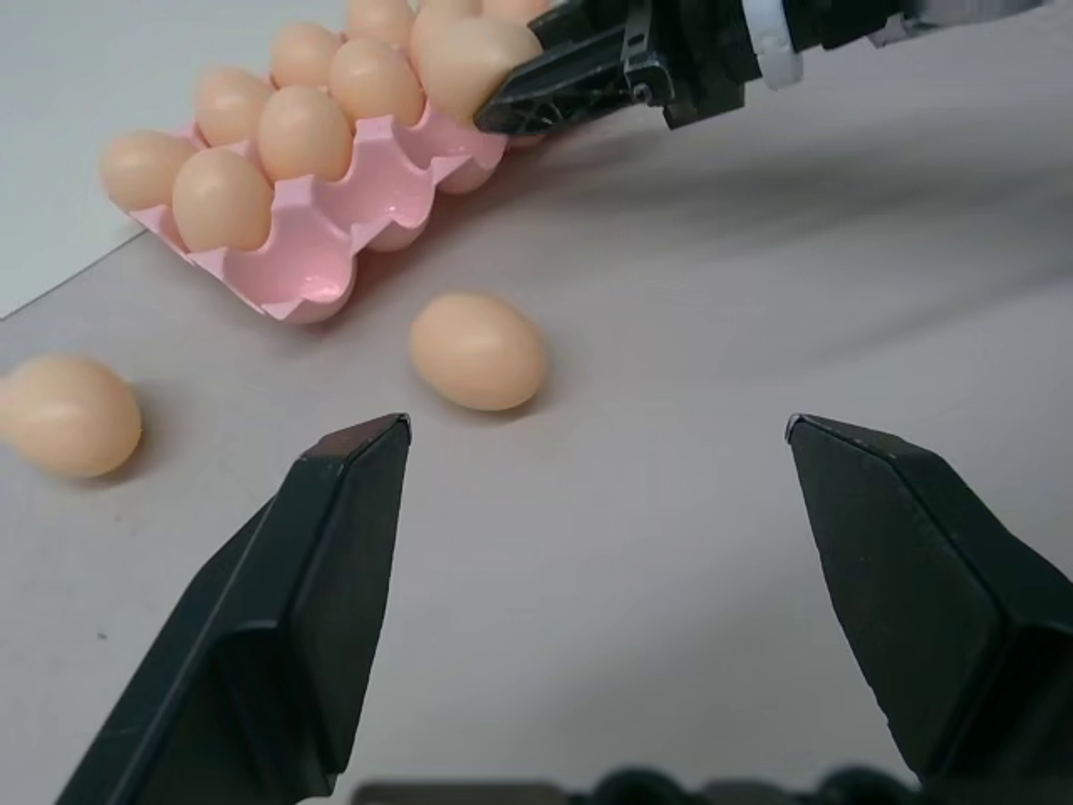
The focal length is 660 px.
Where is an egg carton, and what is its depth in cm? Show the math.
Location: (295, 280)
Opposite edges: (212, 273), (501, 156)
Size in the image = √((501 - 212)² + (273 - 156)²) = 312 px
True size ≈ 12.8 cm
Depth = focal length × true size / size in the image = 660 × 12.8 / 312 = 27.1 cm
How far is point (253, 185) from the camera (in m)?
0.26
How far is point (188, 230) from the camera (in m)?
0.26
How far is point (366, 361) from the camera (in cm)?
25.4
